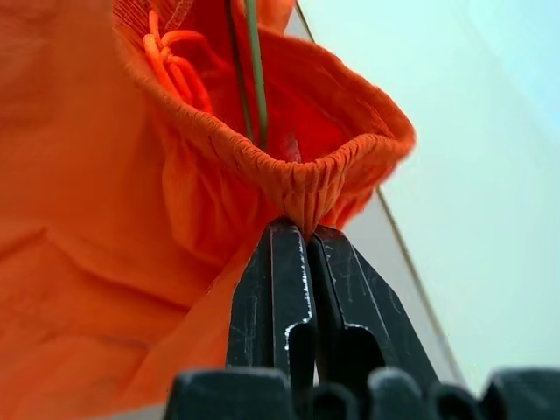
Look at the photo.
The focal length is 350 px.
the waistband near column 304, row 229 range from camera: 8.5 centimetres
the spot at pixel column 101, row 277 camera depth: 17.4 centimetres
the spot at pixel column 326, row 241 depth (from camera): 7.7 centimetres
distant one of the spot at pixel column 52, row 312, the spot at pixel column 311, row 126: the spot at pixel column 52, row 312
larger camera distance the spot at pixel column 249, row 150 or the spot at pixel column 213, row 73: the spot at pixel column 213, row 73
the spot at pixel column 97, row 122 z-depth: 20.2 centimetres
